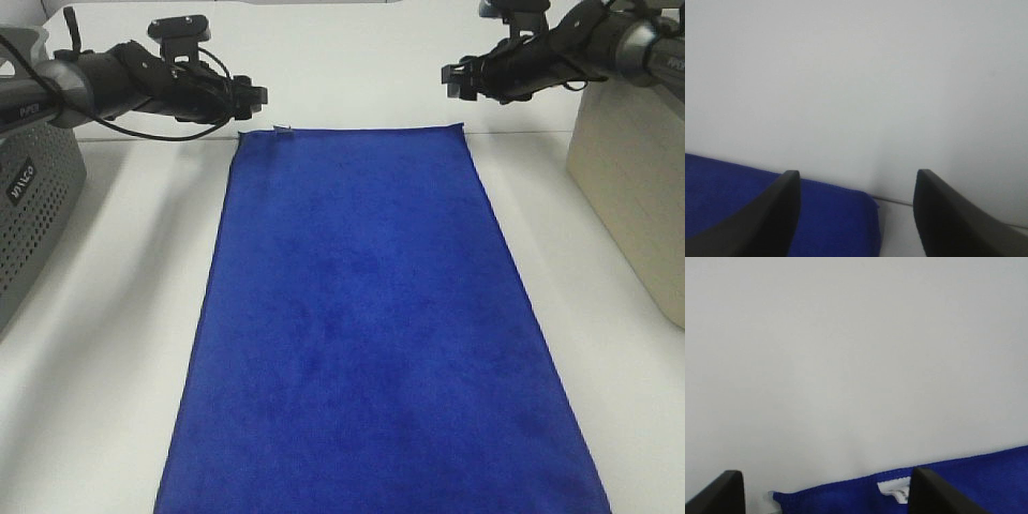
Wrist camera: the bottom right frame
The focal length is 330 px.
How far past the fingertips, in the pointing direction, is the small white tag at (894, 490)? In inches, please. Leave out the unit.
2.8
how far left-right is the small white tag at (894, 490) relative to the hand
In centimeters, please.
right: 4.3
